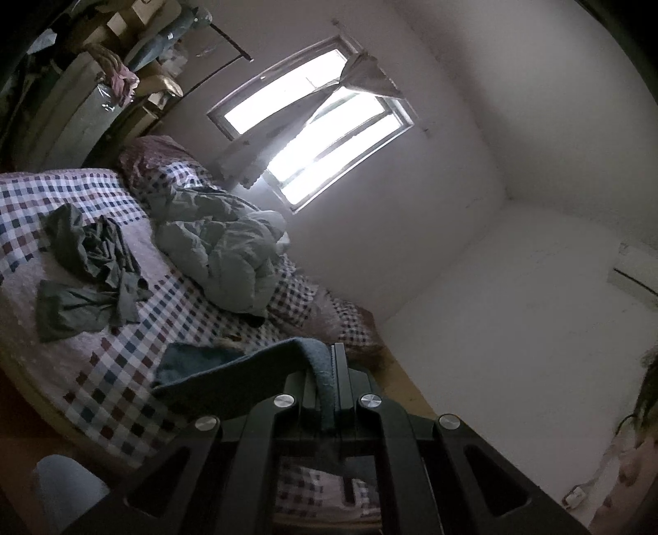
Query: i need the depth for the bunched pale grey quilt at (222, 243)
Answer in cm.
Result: About 92.6 centimetres
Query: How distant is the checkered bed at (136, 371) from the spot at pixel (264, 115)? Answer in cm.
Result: About 169.3 centimetres
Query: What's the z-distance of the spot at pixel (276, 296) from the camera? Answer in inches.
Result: About 50.1 inches
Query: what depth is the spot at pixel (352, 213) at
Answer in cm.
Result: About 173.8 centimetres
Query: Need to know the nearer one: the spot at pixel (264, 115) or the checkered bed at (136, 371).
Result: The checkered bed at (136, 371)
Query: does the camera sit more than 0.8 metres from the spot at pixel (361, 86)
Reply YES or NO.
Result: YES
